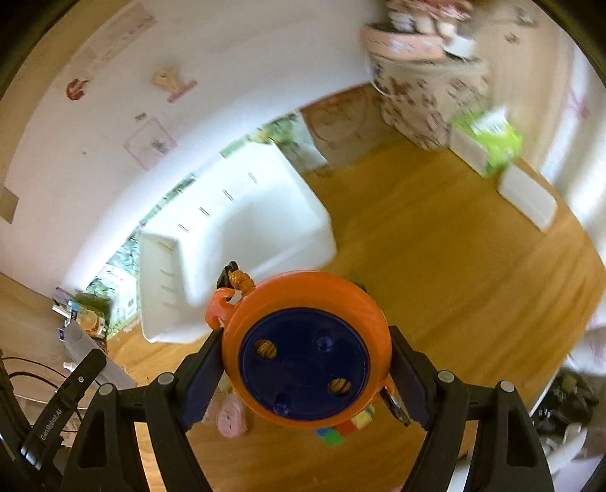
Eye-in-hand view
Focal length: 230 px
what depth is point <403, 449> at
Report lengths in centimetres. Digits only.

18.6

What's the spatial distance between point <275, 273> and point <427, 396> in centimetres? Digits only.

21.8

Could you estimate how far point <406, 364> is from the camera in centimetres? Digits only.

8.2

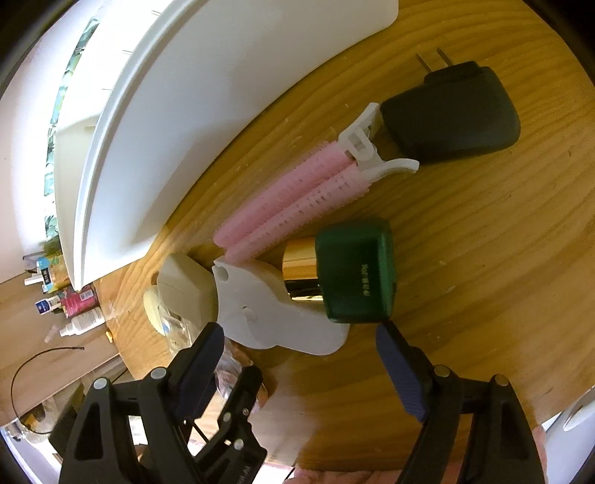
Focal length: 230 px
what depth is point <397, 359> at
Report lengths in centimetres. Digits only.

8.7

What's the spatial distance between point <192, 224> and point <169, 323> in centimetres? Digits only.

9.5

Could you estimate how far point <396, 92> is from the camera in centimetres? Digits only.

9.3

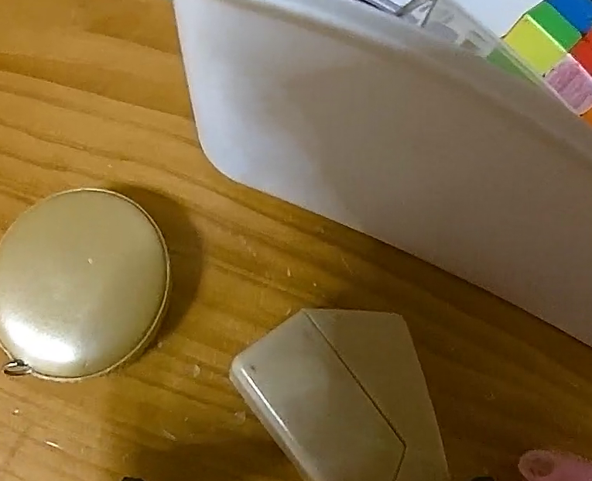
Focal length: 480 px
what depth is point <272, 281> at
Report lengths in centimetres. Digits only.

13.5

What's the spatial distance between point <272, 281> and point <104, 228> in centimetres? Digits only.

4.9

Could you estimate how far point <305, 281> is from the camera in centimetres? Digits only.

13.7

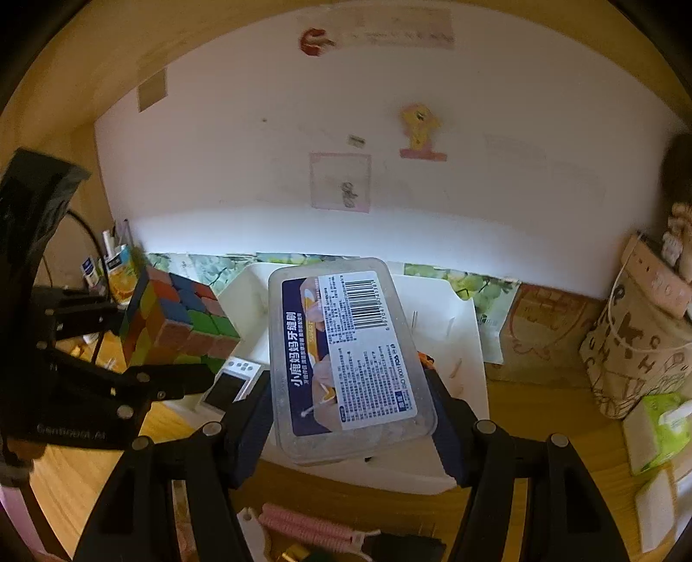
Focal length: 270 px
what depth is point <516, 316> at
Report lengths in centimetres. Digits only.

32.1

What's the spatial distance between point <364, 396> and point <500, 357> in centimetres? Digits only.

30.3

Could you estimate how far point <325, 224> is from the camera in centimetres? Digits only.

31.8

